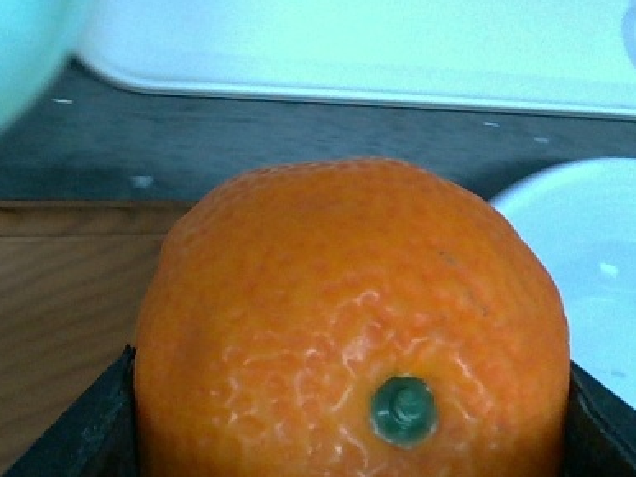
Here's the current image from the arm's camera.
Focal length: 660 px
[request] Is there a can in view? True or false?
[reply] False.
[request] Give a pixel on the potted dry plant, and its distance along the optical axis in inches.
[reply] I can't find the potted dry plant in this picture.
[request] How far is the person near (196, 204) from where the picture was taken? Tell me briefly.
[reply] I can't find the person in this picture.
